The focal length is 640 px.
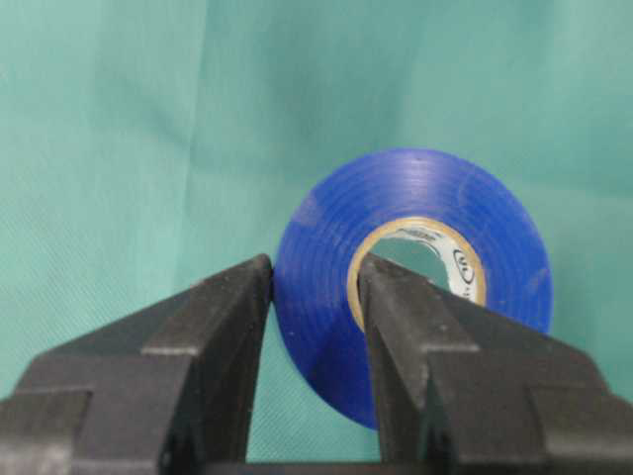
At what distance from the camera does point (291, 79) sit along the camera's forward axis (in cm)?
23.0

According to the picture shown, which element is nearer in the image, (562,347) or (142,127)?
(562,347)

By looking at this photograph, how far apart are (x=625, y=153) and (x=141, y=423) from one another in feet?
0.753

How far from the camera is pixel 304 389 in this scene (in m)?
0.212

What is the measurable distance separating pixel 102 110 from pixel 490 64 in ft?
0.468

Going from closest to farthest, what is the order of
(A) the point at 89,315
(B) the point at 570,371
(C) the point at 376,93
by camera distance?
(B) the point at 570,371 < (A) the point at 89,315 < (C) the point at 376,93

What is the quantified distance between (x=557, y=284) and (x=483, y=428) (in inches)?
6.95

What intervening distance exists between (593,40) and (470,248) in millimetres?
143

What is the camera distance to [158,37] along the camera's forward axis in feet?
0.739

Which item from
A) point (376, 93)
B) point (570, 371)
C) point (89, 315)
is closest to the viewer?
point (570, 371)

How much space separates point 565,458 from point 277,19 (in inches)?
7.91

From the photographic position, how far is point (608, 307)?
0.764ft

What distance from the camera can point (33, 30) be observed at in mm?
219

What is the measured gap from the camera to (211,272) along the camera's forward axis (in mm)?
215

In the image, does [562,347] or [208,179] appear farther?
[208,179]

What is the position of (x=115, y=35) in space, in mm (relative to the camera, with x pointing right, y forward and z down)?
(-68, 223, -74)

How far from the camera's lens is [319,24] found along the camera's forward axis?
0.235m

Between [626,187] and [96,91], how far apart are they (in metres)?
0.196

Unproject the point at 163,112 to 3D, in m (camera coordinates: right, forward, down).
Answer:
(-0.051, 0.221, -0.046)

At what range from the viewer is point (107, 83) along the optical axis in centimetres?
22.0

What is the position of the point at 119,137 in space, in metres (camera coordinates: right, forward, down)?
(-0.065, 0.218, -0.037)

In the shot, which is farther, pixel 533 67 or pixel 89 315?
pixel 533 67

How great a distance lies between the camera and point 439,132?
235 mm
